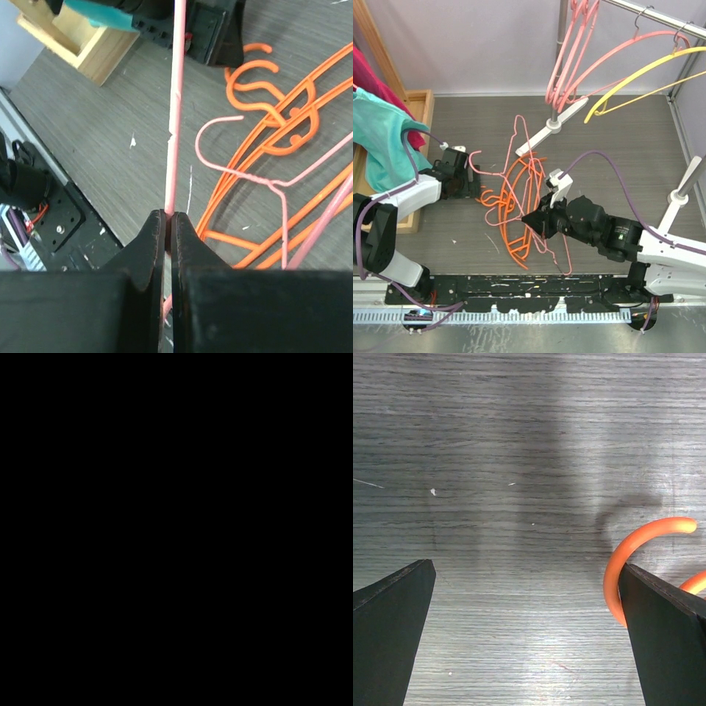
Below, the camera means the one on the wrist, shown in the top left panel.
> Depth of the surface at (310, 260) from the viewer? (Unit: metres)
0.288
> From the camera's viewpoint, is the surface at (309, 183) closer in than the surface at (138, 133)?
Yep
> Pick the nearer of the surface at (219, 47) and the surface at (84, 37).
surface at (219, 47)
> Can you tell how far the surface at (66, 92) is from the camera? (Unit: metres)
0.521
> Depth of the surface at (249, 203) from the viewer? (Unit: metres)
0.329
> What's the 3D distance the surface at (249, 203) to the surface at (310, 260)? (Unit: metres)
0.079
